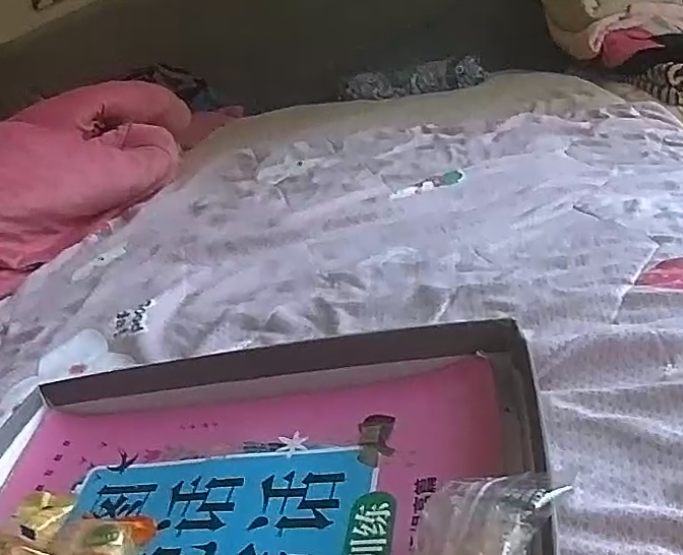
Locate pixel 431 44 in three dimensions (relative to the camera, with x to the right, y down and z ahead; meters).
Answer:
(0.286, -0.769, 1.920)

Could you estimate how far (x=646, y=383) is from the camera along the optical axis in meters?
0.279

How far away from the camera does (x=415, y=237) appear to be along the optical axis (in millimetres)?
577

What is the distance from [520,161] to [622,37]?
0.975 m

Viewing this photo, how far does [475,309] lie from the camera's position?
16.18 inches

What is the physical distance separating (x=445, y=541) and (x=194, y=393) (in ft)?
0.709

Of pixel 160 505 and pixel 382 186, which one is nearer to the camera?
pixel 160 505

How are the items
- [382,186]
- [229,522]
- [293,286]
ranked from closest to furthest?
[229,522]
[293,286]
[382,186]

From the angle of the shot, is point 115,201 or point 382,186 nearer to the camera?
point 382,186

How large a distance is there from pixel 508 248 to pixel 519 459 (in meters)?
0.284

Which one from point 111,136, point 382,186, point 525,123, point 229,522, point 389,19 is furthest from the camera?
point 389,19

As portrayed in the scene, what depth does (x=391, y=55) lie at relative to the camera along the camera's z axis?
1948 mm

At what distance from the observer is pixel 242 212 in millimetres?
747

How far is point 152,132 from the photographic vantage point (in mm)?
1217

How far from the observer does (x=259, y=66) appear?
6.669 feet

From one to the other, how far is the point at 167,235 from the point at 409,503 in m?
0.564

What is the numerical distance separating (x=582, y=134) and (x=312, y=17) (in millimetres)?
1393

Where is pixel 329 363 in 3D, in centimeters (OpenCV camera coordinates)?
(-0.6, 4.6, 33.5)

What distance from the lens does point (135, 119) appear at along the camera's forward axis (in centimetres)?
131.4

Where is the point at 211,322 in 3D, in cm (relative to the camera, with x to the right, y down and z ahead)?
(-10.2, 3.4, 48.3)

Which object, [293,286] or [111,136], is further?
[111,136]

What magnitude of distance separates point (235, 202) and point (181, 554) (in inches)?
24.01

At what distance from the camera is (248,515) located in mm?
260
